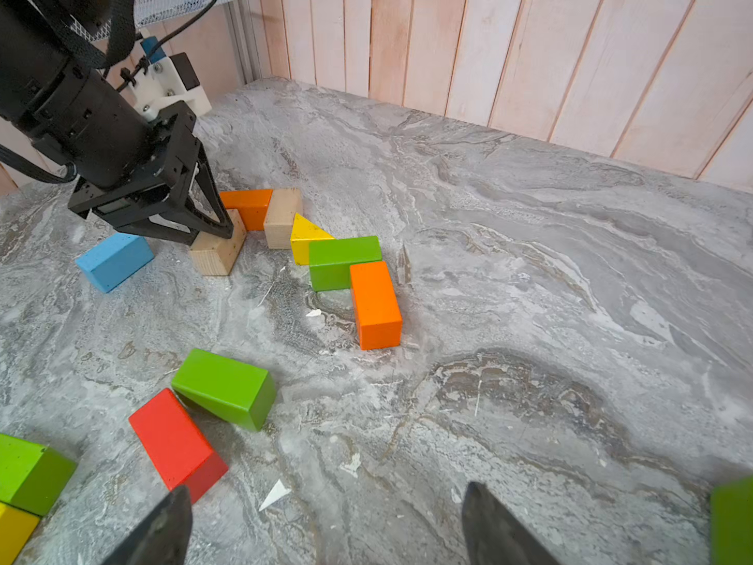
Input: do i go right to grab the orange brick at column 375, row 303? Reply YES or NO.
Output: YES
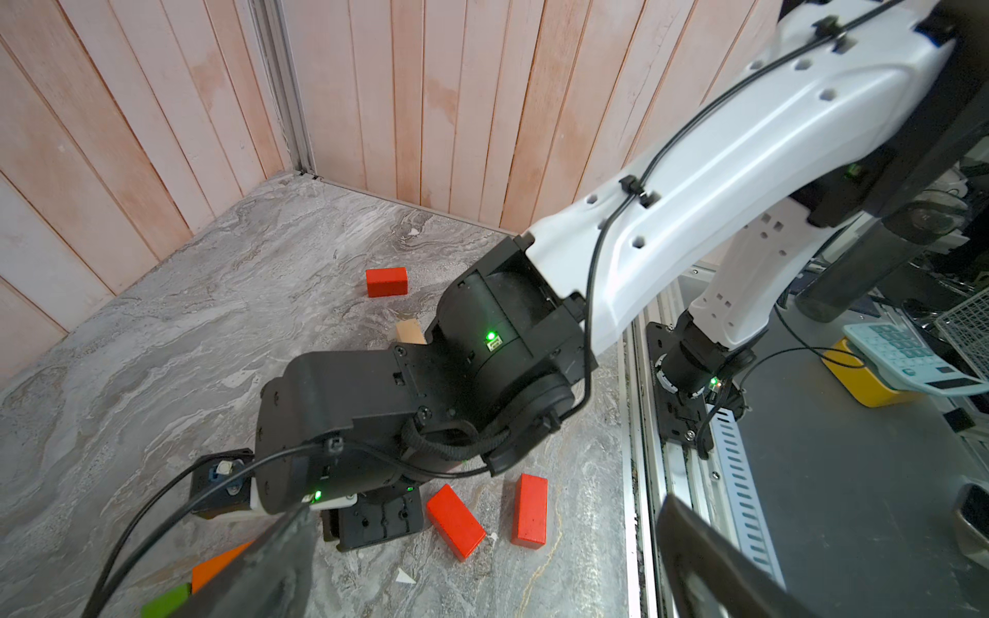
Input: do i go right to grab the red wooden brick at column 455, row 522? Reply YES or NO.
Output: NO
